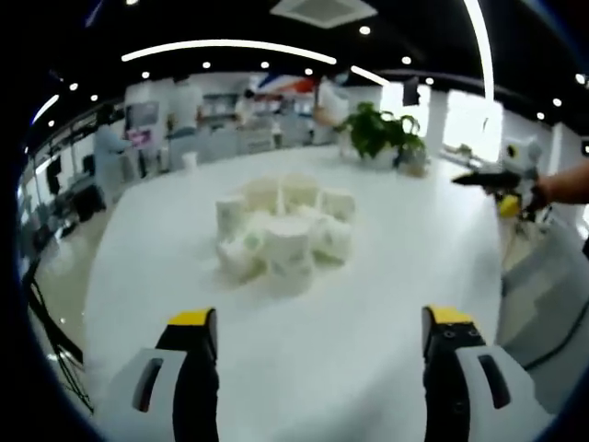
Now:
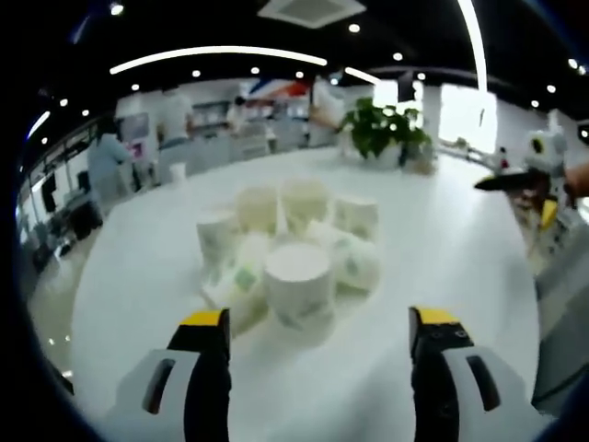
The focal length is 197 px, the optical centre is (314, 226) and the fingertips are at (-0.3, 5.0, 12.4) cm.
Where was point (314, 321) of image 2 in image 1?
[296, 271]
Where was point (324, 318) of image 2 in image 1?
[303, 270]
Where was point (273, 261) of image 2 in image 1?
[273, 225]
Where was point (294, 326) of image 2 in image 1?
[283, 272]
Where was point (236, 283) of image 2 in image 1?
[245, 243]
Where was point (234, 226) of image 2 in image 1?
[244, 206]
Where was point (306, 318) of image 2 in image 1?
[290, 265]
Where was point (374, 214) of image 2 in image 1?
[351, 203]
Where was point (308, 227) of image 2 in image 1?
[299, 209]
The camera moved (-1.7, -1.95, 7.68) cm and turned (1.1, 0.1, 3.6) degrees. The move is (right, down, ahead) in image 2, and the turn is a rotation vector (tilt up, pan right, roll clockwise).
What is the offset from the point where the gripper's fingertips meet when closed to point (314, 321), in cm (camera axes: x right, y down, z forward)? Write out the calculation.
Match in image 1: (296, 271)
Lens distortion: too large to triangulate
Depth by eye ≈ 14.6 cm
Right of the camera ≈ 0.0 cm
Down from the camera ≈ 7.7 cm
Offset = (right, down, depth) − fingertips = (0.0, 7.7, 14.6) − (-0.3, 5.0, 12.4) = (0.3, 2.7, 2.2) cm
Between the fingers? no
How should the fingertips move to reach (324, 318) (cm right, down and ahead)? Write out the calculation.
Match in image 1: (303, 270)
Lens distortion: too large to triangulate
Depth by eye ≈ 15.1 cm
Right of the camera ≈ 0.9 cm
Down from the camera ≈ 7.6 cm
Offset = (right, down, depth) − fingertips = (0.9, 7.6, 15.1) − (-0.3, 5.0, 12.4) = (1.2, 2.6, 2.7) cm
Between the fingers? no
